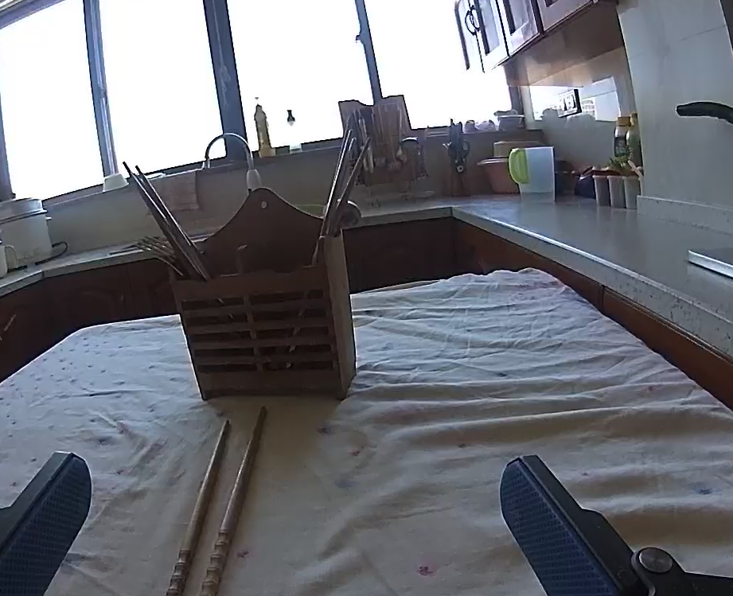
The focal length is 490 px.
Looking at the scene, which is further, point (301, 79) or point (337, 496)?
point (301, 79)

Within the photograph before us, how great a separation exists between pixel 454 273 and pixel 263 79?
1.29 m

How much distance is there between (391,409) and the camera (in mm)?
380

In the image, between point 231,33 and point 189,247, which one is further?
point 231,33

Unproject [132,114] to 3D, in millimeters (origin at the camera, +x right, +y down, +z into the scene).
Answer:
(-1101, -908, 2060)

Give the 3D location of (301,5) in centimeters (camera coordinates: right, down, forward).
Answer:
(-25.6, -136.4, 197.8)

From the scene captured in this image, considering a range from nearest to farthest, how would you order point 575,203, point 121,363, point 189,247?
point 189,247 → point 121,363 → point 575,203

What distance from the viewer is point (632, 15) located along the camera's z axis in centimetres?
76.7

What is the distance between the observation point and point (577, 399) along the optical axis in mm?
352

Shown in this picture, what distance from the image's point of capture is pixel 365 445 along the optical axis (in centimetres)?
33.6

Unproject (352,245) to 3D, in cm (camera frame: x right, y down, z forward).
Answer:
(-4.2, -16.0, 149.6)

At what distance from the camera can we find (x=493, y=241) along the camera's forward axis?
1081mm

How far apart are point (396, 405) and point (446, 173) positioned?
5.186ft

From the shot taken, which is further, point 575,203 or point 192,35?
point 192,35

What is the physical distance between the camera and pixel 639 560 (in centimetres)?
6.6

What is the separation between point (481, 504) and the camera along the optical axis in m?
0.26

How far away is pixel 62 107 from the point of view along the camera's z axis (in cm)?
200.6

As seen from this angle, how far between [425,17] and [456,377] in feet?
6.88

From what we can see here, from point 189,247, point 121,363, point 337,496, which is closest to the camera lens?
point 337,496

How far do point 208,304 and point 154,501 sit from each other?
18.7 cm

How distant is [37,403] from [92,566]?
0.32m

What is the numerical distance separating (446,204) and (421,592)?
144.0 centimetres

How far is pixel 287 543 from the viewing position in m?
0.24
